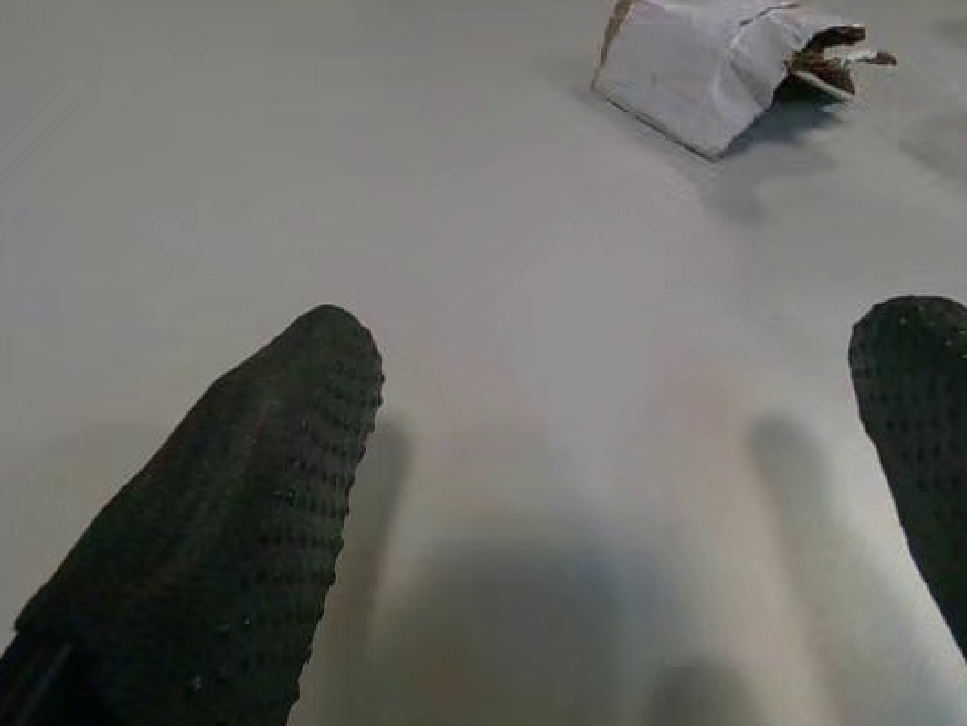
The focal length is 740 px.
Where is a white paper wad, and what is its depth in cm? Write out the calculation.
Pixel: (697, 59)
Edges: (734, 137), (756, 0)
Size in pixels = sqrt((756 - 734)^2 + (137 - 0)^2) = 139 px
Physical size ≈ 4.6 cm
Distance = focal length * physical size / size in pixels = 740 * 4.6 / 139 = 24.5 cm
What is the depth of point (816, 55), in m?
0.231
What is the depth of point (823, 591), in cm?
12.5
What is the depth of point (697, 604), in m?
0.122
